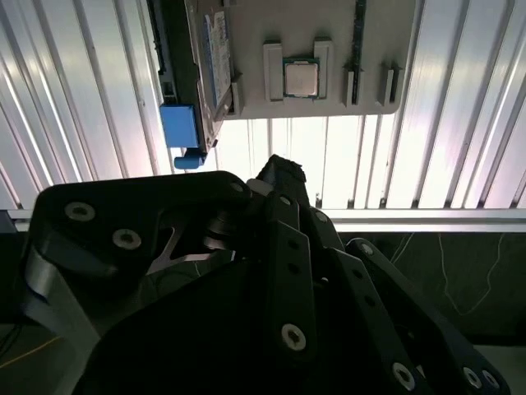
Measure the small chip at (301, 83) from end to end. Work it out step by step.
Actual span ≈ 3.3 cm
Edge pixels: (301, 61), (301, 96)
Span in the image = 96 - 61 = 35 px
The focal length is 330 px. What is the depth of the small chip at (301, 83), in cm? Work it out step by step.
Depth = focal length · actual span / span in the image = 330 · 3.3 / 35 = 31.1 cm
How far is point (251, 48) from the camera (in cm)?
31.1
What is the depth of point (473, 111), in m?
0.34
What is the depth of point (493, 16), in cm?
29.4
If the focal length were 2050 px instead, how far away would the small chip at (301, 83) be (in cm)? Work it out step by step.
Depth = focal length · actual span / span in the image = 2050 · 3.3 / 35 = 193.3 cm
